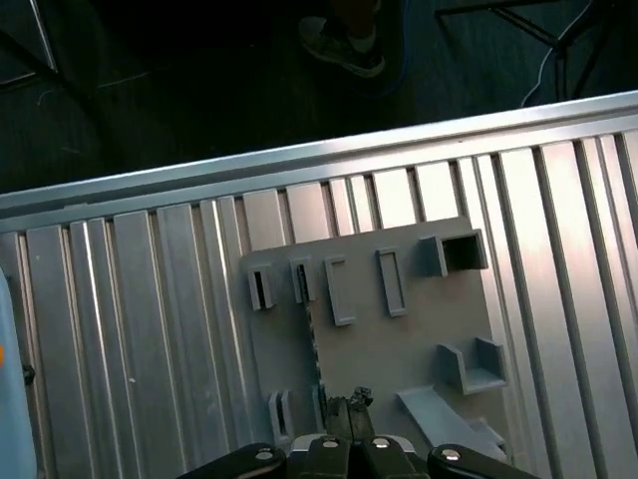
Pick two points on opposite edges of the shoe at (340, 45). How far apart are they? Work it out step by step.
True size ≈ 28.4 cm
Opposite edges: (298, 28), (384, 64)
Apparent size = sqrt((384 - 298)^2 + (64 - 28)^2) = 93 px
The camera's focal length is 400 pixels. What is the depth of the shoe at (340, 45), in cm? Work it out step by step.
Depth = focal length * true size / apparent size = 400 * 28.4 / 93 = 122.2 cm
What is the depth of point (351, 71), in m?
1.187
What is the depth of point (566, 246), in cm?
35.8
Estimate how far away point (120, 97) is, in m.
1.172
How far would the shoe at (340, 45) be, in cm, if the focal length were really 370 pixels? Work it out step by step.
Depth = focal length * true size / apparent size = 370 * 28.4 / 93 = 113.0 cm
